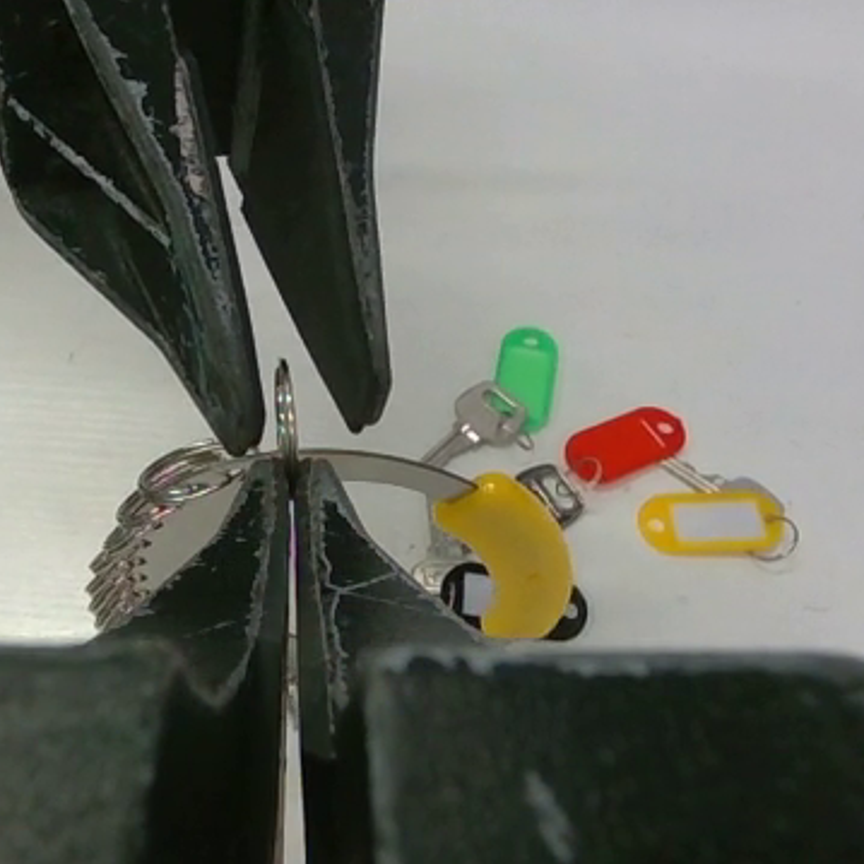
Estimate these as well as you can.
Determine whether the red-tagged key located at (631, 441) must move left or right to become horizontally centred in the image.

Left.

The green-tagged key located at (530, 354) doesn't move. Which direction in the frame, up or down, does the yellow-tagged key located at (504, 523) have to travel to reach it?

Up.

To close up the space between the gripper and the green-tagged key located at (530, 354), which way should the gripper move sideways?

Right.

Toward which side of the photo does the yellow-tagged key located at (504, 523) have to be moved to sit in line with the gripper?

Left.

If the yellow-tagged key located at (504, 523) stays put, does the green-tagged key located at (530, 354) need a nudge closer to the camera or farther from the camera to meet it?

Closer.

